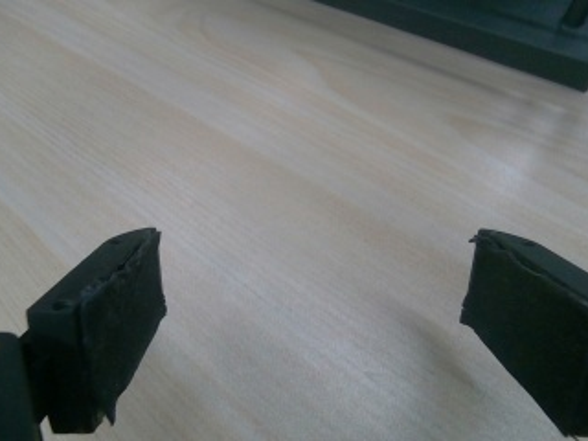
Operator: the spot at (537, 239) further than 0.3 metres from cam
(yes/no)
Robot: no
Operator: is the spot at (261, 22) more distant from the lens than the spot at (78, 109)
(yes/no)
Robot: yes
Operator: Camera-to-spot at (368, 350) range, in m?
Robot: 0.117 metres
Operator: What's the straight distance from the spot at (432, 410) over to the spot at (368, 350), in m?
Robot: 0.022 metres
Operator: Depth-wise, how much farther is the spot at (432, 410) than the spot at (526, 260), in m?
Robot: 0.028 metres
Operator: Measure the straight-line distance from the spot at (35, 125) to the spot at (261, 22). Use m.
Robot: 0.132 metres
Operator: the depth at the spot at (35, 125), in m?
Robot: 0.181 metres
